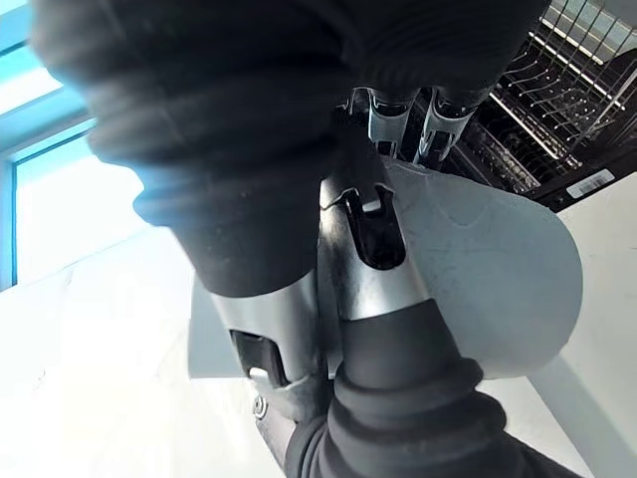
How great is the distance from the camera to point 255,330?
0.236 feet

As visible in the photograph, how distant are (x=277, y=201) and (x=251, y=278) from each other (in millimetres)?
18

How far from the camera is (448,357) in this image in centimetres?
7.2

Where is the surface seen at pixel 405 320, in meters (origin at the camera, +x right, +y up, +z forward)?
(0.023, -0.017, 0.073)

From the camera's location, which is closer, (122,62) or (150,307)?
(122,62)

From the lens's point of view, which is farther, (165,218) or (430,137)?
(430,137)

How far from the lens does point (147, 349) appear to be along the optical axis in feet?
1.921

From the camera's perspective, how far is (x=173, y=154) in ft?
0.162

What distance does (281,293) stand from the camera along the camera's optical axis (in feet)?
0.221

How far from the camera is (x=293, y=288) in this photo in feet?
0.223

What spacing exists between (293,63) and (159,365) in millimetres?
636

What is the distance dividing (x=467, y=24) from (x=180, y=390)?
62.6 cm

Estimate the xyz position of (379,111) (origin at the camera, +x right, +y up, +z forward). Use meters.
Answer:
(0.027, 0.056, 0.120)

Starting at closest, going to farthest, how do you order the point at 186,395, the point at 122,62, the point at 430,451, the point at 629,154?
1. the point at 122,62
2. the point at 430,451
3. the point at 629,154
4. the point at 186,395

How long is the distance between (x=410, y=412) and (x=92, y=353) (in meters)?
0.698

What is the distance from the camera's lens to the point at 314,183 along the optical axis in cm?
5.8

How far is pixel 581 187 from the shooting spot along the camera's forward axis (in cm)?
38.3
